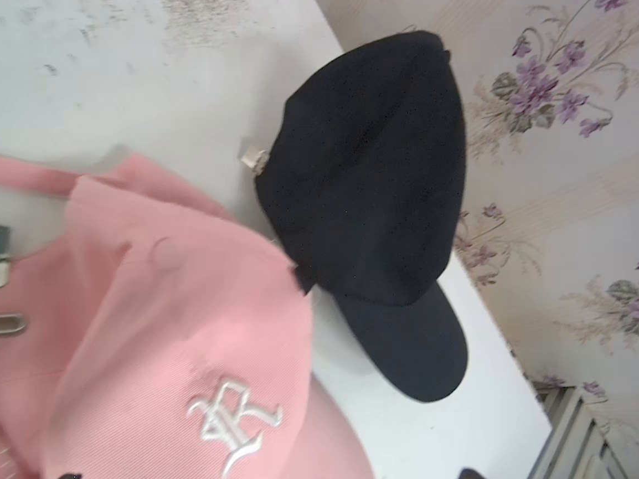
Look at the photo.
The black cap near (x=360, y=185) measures 13.4cm across.
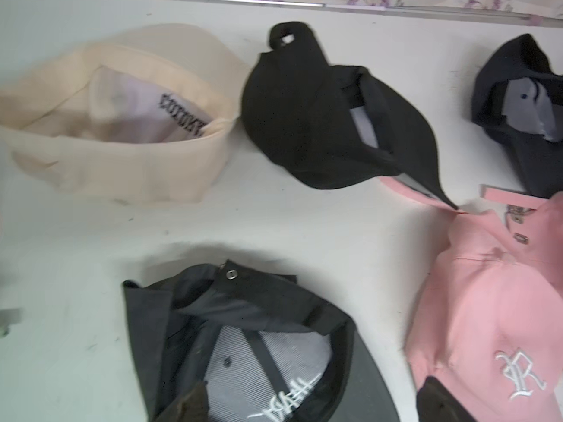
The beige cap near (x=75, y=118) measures 21.6cm across.
